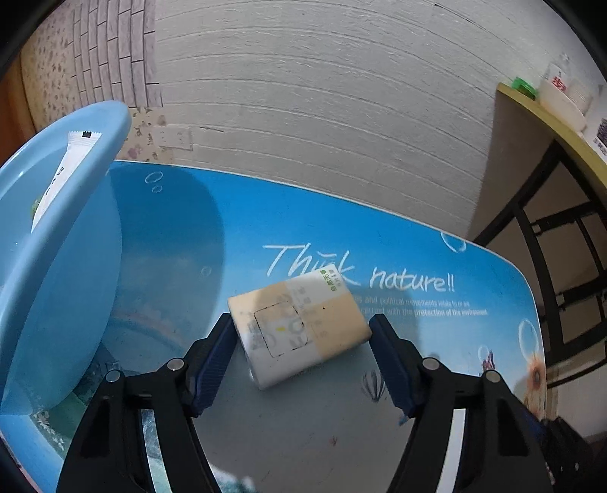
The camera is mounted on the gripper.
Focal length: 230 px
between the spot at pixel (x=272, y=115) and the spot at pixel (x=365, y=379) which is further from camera spot at pixel (x=272, y=115)
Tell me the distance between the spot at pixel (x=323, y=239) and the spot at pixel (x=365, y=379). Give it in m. 0.101
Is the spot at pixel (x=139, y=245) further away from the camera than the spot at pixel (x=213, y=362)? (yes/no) Yes.
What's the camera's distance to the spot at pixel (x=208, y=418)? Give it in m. 0.092
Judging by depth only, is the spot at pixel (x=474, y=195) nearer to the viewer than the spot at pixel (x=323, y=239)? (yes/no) No.
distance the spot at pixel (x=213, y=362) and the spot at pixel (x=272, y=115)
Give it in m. 0.612
